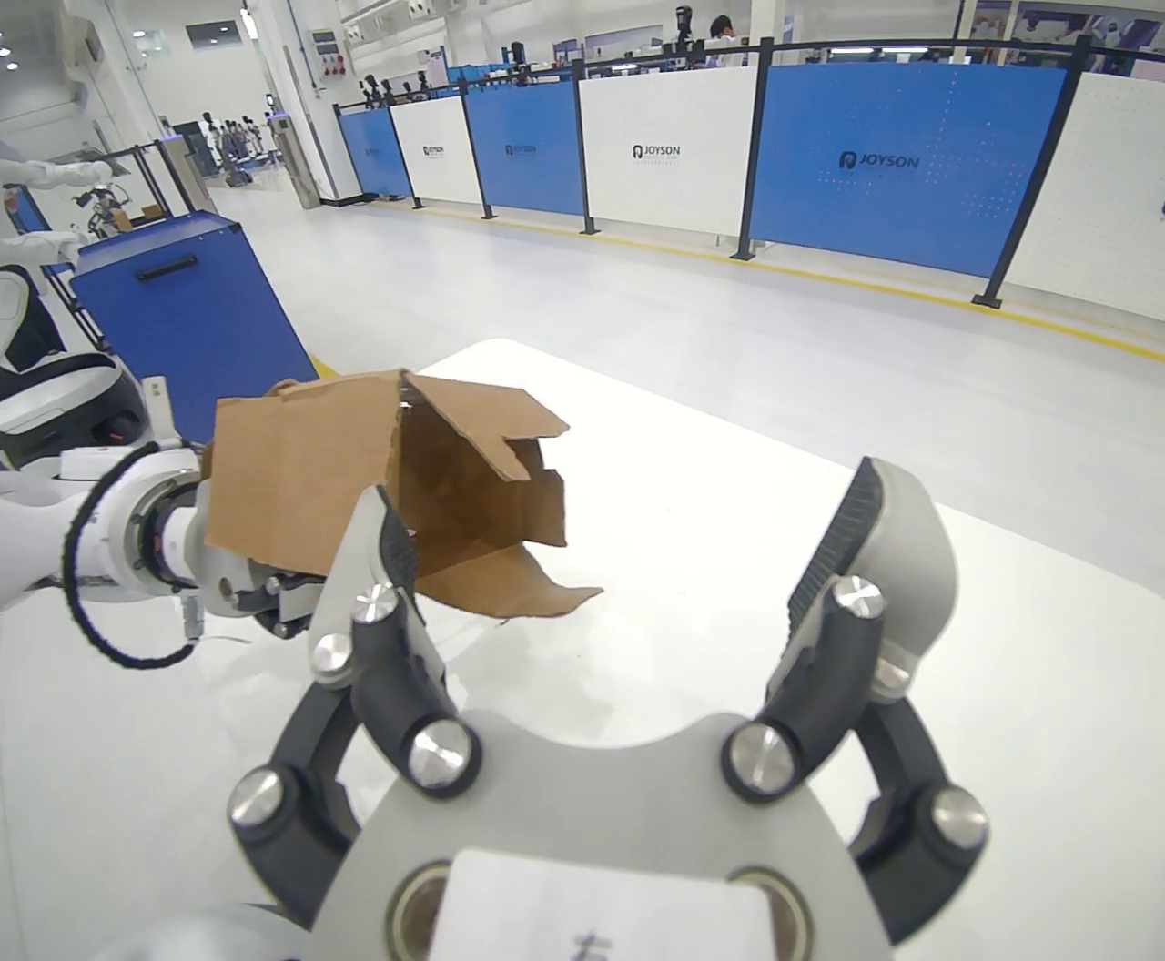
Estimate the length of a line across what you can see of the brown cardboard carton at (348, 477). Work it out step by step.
Real span ≈ 16.8 cm
Edge pixels: (213, 455), (563, 512)
Span in pixels = √((563 − 213)² + (512 − 455)²) = 355 px
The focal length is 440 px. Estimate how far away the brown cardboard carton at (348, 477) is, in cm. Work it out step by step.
Distance from the camera = focal length × real span ÷ span in pixels = 440 × 16.8 ÷ 355 = 20.8 cm
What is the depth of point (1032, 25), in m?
2.600
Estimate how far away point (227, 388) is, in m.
1.218
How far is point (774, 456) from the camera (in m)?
0.549
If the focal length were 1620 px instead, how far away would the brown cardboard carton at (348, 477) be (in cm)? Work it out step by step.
Distance from the camera = focal length × real span ÷ span in pixels = 1620 × 16.8 ÷ 355 = 76.7 cm
